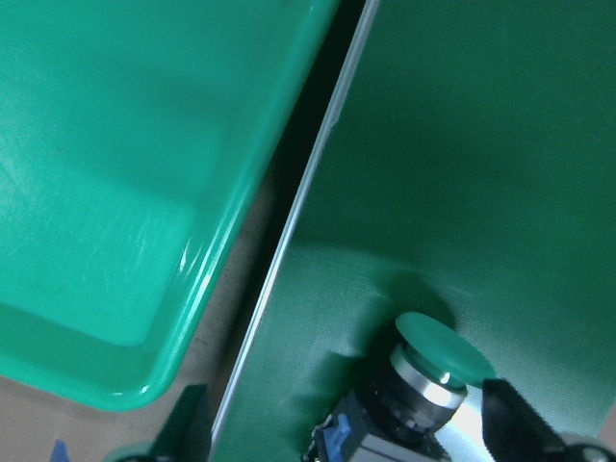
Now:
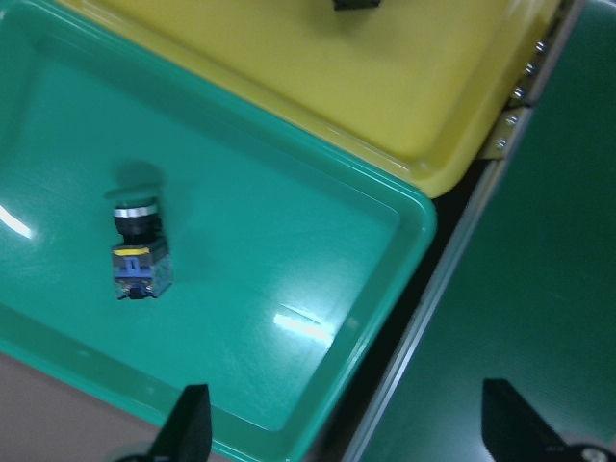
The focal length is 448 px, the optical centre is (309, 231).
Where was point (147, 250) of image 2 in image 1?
out of view
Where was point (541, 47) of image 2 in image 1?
out of view
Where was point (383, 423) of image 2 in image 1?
[281, 279]
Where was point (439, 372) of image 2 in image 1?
[374, 173]
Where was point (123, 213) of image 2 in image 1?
out of view
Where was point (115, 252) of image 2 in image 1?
out of view
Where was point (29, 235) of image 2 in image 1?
out of view
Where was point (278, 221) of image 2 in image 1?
out of view
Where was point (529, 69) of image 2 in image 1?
out of view
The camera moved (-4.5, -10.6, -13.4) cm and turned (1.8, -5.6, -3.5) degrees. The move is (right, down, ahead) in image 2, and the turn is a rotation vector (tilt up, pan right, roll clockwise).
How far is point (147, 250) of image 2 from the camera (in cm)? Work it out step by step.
In image 1: out of view, so can't triangulate
Depth by eye ≈ 30.8 cm
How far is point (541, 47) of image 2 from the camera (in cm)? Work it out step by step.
In image 1: out of view, so can't triangulate
Depth by eye ≈ 26.5 cm
